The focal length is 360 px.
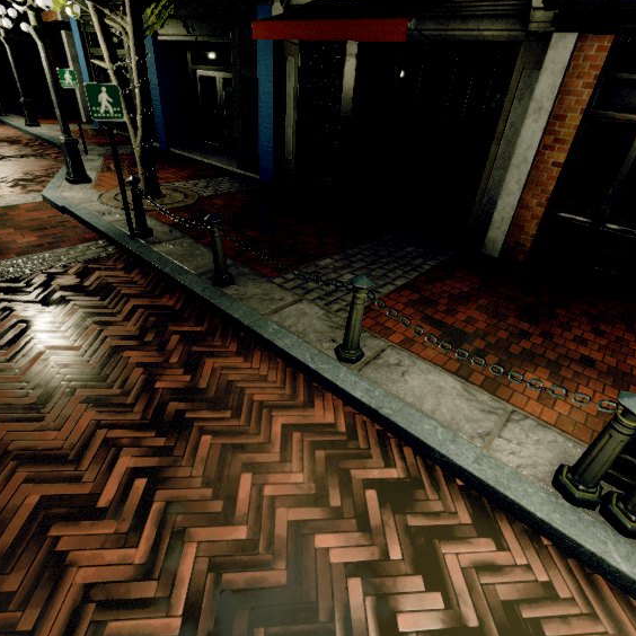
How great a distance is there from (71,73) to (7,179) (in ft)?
10.8

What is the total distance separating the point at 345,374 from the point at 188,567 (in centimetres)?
177

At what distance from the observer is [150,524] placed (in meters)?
2.25

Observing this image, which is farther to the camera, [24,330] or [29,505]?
[24,330]

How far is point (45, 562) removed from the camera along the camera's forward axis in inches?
81.2

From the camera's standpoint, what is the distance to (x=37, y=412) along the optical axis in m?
2.91

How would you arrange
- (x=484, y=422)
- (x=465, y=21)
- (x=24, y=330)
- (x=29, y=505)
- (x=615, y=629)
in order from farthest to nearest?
(x=465, y=21), (x=24, y=330), (x=484, y=422), (x=29, y=505), (x=615, y=629)

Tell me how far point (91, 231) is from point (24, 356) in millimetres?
3244

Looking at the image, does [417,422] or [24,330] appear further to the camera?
[24,330]

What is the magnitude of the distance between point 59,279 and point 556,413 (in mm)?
5688

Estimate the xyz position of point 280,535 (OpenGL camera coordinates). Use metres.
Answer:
(-0.22, -1.32, -2.23)

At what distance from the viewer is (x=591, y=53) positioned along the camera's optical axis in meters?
4.50

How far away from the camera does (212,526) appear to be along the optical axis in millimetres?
2261

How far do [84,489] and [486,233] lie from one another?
6.52 m

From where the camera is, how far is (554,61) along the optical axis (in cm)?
465

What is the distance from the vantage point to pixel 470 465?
254cm

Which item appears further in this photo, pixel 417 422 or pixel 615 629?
pixel 417 422

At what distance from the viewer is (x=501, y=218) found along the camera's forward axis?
581cm

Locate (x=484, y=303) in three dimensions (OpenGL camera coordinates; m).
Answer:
(2.19, 0.18, -4.62)

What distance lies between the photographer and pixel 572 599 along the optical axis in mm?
2021

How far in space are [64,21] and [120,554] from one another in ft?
62.6

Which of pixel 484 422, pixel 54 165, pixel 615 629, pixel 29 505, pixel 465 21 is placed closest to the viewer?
pixel 615 629

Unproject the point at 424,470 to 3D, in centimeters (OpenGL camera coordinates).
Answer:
(80, -113, -266)
